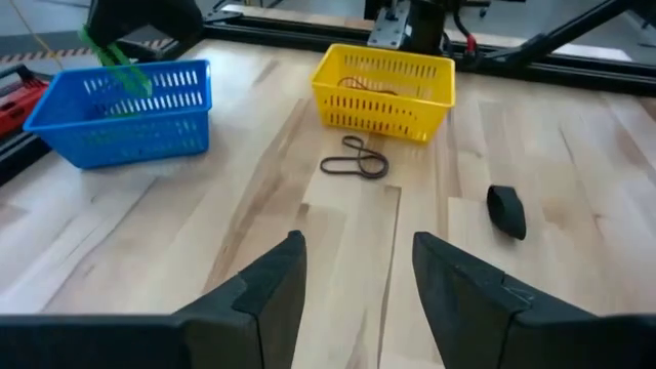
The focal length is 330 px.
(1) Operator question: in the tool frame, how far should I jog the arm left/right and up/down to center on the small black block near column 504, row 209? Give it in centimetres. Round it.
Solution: right 14, down 6
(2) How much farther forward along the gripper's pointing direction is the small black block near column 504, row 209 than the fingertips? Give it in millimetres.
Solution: 159
